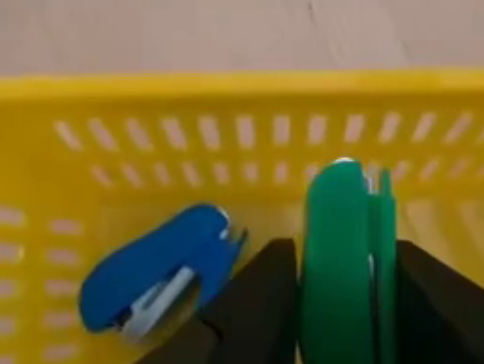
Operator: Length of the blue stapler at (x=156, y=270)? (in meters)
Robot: 0.039 m
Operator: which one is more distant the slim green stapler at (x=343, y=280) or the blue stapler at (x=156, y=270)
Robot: the blue stapler
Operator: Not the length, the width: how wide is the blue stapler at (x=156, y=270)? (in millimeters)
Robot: 17 mm
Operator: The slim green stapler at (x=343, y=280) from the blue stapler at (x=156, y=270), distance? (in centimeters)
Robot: 6.3 cm
